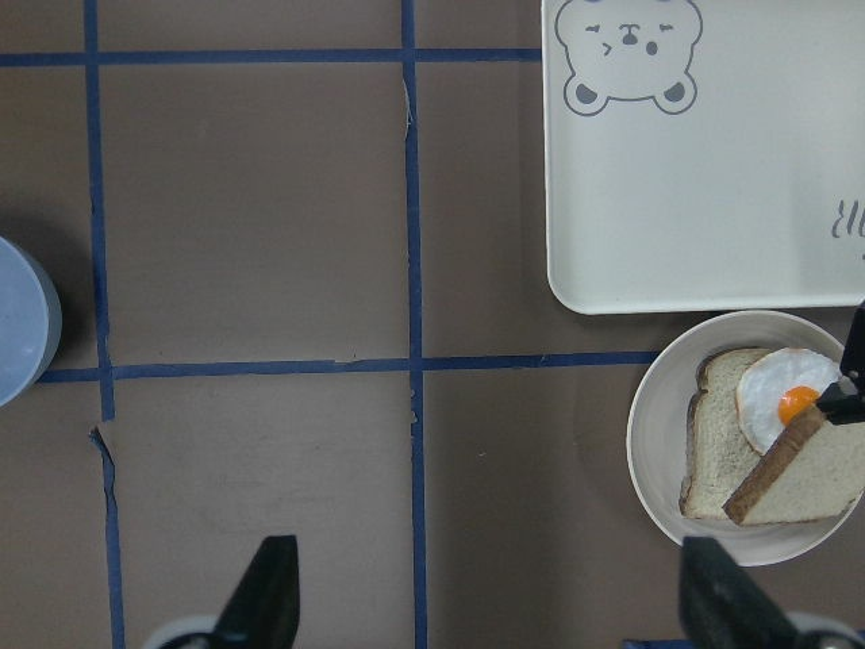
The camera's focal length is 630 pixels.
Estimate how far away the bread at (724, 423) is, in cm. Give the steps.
True size ~ 13.1 cm
Endpoints: (715, 518), (731, 350)
Apparent size = sqrt((731 - 715)**2 + (518 - 350)**2) = 169 px
Depth = focal length * true size / apparent size = 630 * 13.1 / 169 = 48.8 cm
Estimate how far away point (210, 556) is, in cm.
49.5
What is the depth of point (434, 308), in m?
0.49
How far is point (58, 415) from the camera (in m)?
0.48
